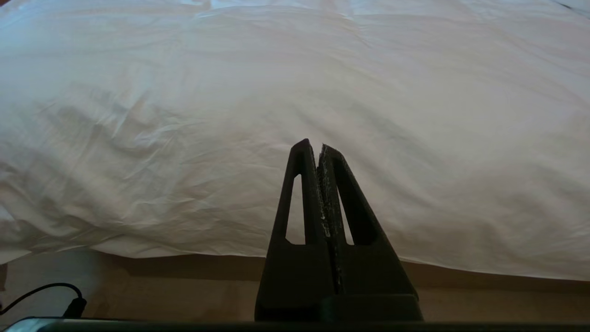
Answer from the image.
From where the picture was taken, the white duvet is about 380 mm away.
